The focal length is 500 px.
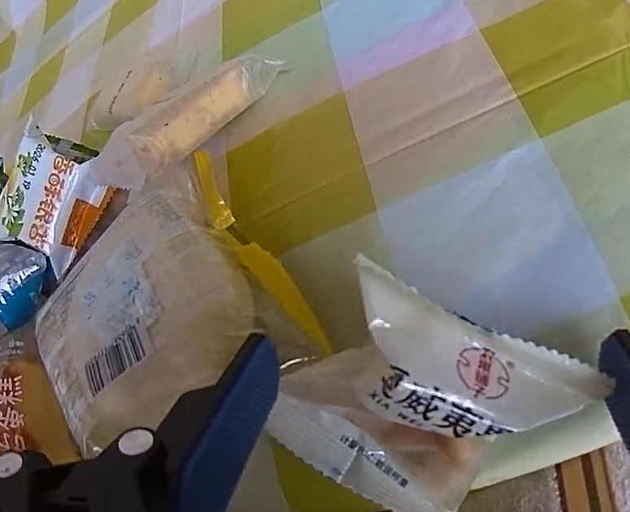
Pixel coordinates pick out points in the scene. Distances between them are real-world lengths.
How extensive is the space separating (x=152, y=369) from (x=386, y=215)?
0.086 metres

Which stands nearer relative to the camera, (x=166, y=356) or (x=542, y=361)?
(x=542, y=361)

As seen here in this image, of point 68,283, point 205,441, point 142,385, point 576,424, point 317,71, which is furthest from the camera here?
point 317,71

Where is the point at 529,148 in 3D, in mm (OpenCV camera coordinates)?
(65, -33, 139)

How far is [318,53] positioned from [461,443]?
0.160 meters

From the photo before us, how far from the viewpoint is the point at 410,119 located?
165mm

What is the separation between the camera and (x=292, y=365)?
13.5cm

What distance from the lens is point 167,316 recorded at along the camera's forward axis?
0.139m

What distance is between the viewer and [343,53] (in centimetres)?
19.2

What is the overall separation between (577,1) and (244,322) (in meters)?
0.159

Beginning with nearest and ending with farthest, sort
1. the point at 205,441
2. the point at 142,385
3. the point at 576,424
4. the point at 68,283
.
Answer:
1. the point at 205,441
2. the point at 576,424
3. the point at 142,385
4. the point at 68,283

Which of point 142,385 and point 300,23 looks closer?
point 142,385

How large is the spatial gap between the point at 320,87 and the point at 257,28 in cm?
6.6

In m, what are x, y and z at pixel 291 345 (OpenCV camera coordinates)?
(-0.007, 0.025, 0.139)

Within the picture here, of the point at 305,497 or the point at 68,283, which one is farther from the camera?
the point at 68,283

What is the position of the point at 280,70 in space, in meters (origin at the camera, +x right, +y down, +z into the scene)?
(-0.017, -0.079, 0.207)

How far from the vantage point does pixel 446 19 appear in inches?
6.79

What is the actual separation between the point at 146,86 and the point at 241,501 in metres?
0.187

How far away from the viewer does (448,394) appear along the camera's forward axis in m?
0.092

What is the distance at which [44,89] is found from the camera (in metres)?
0.354

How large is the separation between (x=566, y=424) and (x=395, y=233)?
0.076 meters

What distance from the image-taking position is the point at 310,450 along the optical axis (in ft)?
0.410

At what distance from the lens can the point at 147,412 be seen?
13.1 centimetres
